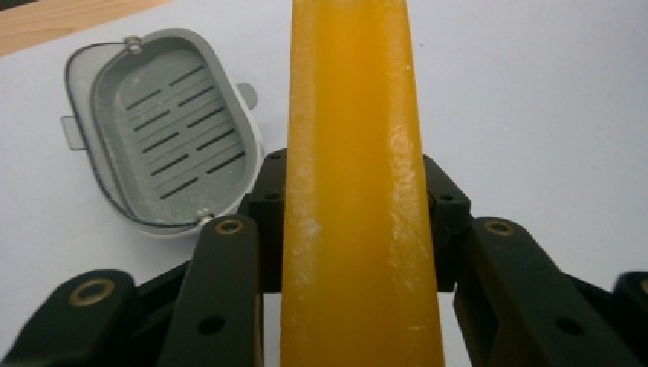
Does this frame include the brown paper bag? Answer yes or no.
no
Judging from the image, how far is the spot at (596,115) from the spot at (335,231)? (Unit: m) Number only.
0.326
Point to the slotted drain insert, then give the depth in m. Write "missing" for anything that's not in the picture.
(164,133), 0.199 metres
